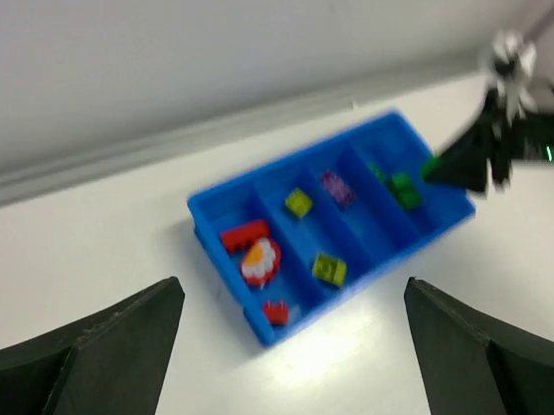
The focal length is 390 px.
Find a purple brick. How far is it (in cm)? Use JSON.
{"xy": [333, 184], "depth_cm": 58.1}
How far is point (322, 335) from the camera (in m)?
0.512
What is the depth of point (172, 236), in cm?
52.0
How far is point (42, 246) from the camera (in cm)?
47.6
